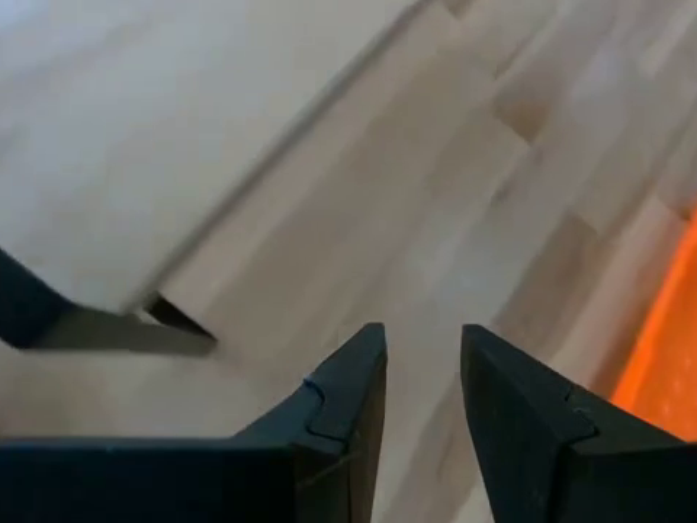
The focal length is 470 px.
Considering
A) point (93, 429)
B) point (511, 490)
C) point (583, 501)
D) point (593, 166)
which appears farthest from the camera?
point (593, 166)

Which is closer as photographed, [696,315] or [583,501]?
[583,501]

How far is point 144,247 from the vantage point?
122 millimetres

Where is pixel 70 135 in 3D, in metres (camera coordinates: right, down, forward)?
(-0.071, -0.032, 0.126)

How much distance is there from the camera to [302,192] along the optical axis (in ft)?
0.93

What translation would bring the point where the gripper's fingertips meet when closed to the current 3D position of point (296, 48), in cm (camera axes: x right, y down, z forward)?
(-3.4, -8.3, 3.3)

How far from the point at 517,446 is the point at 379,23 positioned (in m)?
0.30

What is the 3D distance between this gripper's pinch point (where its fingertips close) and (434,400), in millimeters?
168

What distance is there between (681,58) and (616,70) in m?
0.06

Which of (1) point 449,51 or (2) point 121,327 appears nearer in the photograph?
(2) point 121,327

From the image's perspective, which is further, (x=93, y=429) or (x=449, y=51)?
(x=449, y=51)

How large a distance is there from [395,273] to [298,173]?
0.08m

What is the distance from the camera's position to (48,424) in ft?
0.79

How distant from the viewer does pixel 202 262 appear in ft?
0.88

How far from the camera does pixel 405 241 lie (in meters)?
0.28

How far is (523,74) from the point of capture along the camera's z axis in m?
0.32

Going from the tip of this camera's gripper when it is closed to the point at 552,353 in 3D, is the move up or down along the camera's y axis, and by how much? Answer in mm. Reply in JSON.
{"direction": "down", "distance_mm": 36}

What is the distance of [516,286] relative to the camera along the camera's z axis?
11.11 inches

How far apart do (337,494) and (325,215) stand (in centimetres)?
23.6

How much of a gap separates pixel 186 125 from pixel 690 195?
335 mm

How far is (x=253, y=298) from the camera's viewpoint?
26.6 centimetres

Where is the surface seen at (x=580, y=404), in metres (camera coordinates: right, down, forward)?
(0.033, 0.021, 0.065)

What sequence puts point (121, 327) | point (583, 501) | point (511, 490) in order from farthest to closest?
point (121, 327) → point (511, 490) → point (583, 501)

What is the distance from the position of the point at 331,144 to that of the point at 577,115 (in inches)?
6.82

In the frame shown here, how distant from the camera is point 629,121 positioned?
31.8cm

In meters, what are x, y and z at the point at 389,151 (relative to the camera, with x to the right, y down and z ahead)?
(0.026, -0.069, 0.294)

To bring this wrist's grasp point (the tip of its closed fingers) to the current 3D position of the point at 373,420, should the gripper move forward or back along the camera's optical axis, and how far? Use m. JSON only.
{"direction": "back", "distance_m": 0.027}
